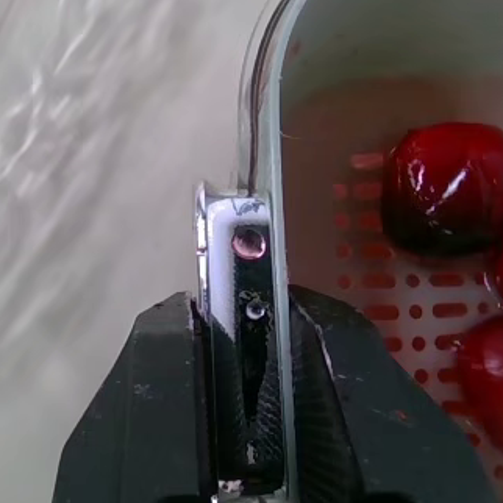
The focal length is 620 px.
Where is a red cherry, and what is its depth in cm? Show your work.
Pixel: (452, 174)
Endpoints: (446, 254), (455, 122)
Size in pixels = √((455 − 446)² + (254 − 122)²) = 132 px
Real size ≈ 3.0 cm
Depth = focal length × real size ÷ size in pixels = 620 × 3.0 ÷ 132 = 14.1 cm
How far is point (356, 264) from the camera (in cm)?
14.9
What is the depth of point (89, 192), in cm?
17.4
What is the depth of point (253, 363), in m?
0.081
